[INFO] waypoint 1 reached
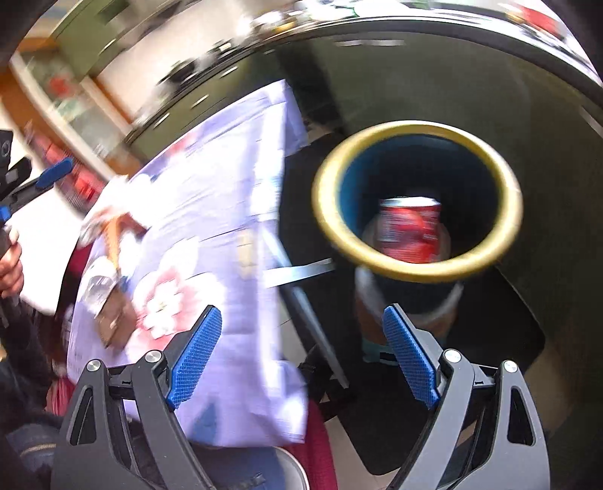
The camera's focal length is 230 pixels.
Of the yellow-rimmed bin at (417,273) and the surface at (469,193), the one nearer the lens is the yellow-rimmed bin at (417,273).
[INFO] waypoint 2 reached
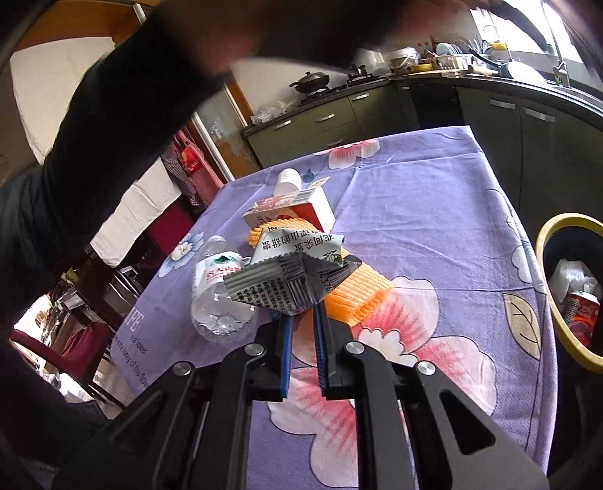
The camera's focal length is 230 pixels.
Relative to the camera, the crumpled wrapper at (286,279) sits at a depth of 94 mm.
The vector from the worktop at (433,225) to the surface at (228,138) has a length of 1626 mm.
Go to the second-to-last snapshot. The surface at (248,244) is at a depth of 193 mm.
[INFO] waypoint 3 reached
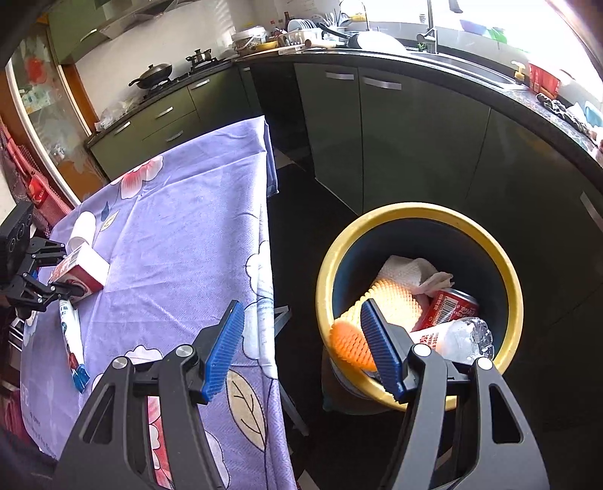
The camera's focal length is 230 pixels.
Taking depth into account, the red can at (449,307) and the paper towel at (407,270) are 74 mm apart.
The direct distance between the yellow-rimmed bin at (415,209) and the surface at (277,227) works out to 973 mm.
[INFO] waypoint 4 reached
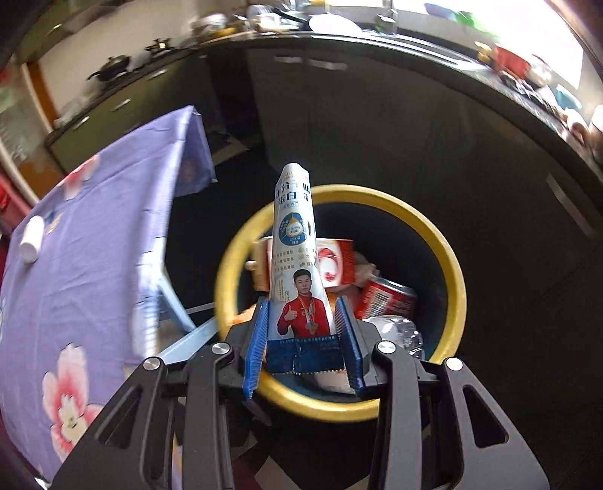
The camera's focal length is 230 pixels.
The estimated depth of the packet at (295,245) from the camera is 122 mm.
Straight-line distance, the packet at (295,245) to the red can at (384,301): 156 mm.
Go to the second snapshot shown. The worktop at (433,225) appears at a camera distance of 216 mm.
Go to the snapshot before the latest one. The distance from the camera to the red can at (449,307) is 229 mm.
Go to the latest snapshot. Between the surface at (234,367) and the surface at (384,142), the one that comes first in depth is the surface at (234,367).
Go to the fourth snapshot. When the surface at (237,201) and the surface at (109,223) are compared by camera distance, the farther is the surface at (237,201).
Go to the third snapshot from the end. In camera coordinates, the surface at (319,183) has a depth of 419 mm.
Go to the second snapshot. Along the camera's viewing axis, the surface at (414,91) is 1090 mm out.
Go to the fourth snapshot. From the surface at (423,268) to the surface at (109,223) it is 359 mm.
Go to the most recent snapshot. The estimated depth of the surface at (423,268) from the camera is 226 mm.
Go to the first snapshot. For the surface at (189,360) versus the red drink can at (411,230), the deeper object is the red drink can at (411,230).
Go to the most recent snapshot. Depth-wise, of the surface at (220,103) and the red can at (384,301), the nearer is the red can at (384,301).
